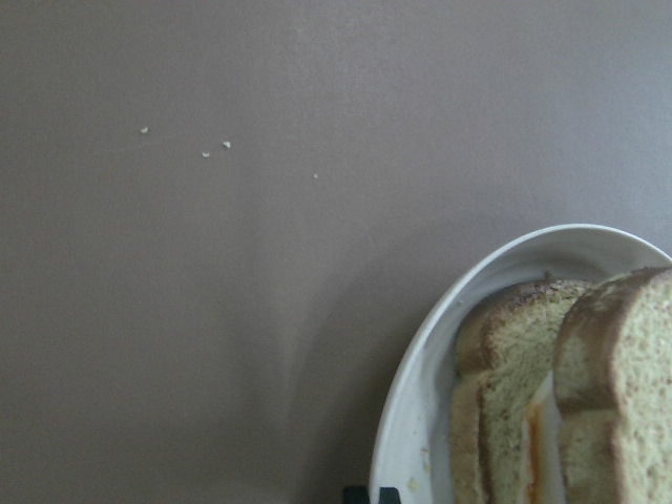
<question>Find the real distance, not the image one, between the spot at pixel column 263, row 174 and the spot at pixel column 233, row 277. Reply in plain English.</question>
<answer>Estimated: 0.039 m.</answer>
<question>i need the depth for the spot at pixel column 233, row 277
Reply in plain English.</question>
<answer>That's 0.167 m.</answer>
<question>What's the camera depth reading for the spot at pixel column 213, row 49? Reply in plain English.</question>
<answer>It's roughly 0.181 m from the lens.</answer>
<question>How far into the scene is the spot at pixel column 263, row 174, counting from the camera? Reply in plain English.</question>
<answer>Roughly 0.178 m.</answer>
<question>Estimate depth: the spot at pixel column 179, row 76. Reply in plain English.</question>
<answer>The spot at pixel column 179, row 76 sits about 0.174 m away.</answer>
